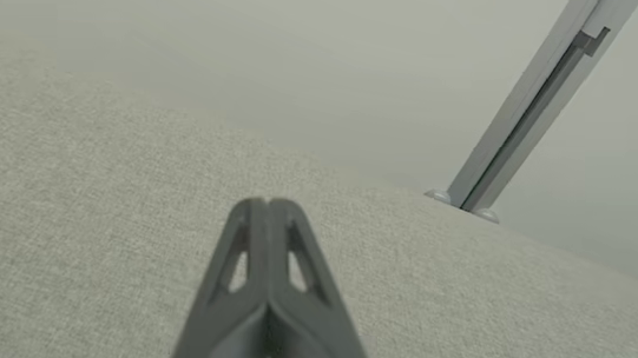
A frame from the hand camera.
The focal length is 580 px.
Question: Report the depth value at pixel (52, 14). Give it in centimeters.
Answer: 70.1cm

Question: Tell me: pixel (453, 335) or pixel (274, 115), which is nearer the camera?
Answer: pixel (453, 335)

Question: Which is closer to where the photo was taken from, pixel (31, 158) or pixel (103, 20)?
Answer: pixel (31, 158)

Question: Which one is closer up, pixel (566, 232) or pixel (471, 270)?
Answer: pixel (471, 270)

